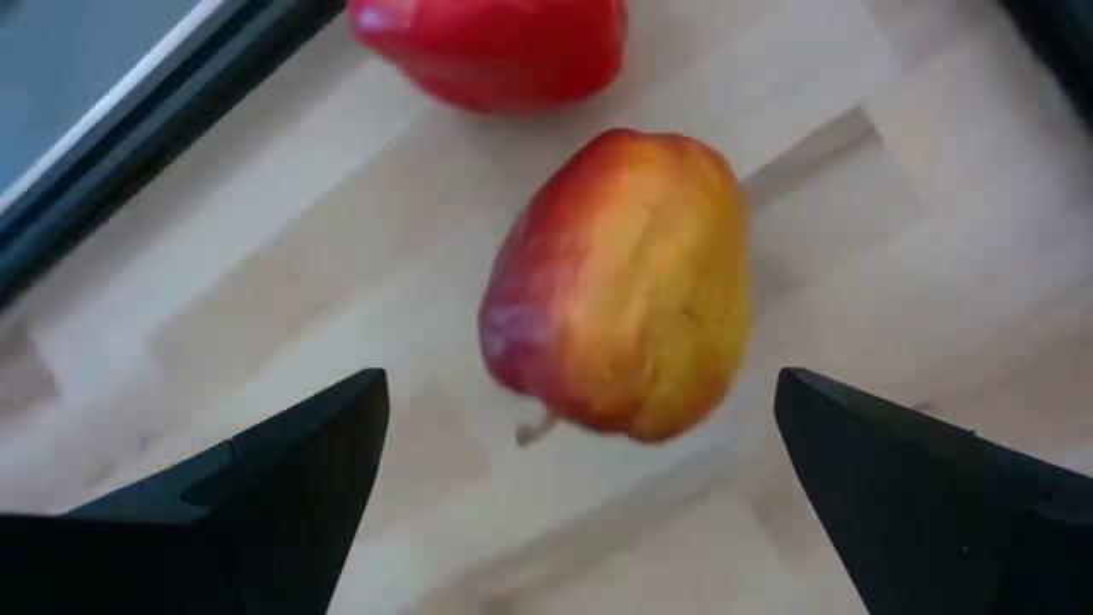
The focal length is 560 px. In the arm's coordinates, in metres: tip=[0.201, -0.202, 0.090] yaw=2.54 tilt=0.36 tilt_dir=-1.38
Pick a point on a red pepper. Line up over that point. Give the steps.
Red pepper: at (506, 57)
Spot straight below the gripper: (643, 327)
Error right in the picture: about -0.034 m
Error up in the picture: about 0.082 m
Picture right, in the arm's axes = (cos(yaw), sin(yaw)) = (cos(2.54), sin(2.54)) = (-0.824, 0.566)
Picture up, in the arm's axes = (-sin(yaw), cos(yaw)) = (-0.566, -0.824)
Move = error right * picture right + error up * picture up = -0.034 * (-0.824, 0.566) + 0.082 * (-0.566, -0.824) = (-0.018, -0.087) m
Goal = tip + move = (0.201, -0.202) + (-0.018, -0.087) = (0.183, -0.289) m
Distance to move = sqrt((-0.018)^2 + (-0.087)^2) = 0.089 m
Lined up before moving (within 0.02 m)? 0.089 >= 0.02, so no
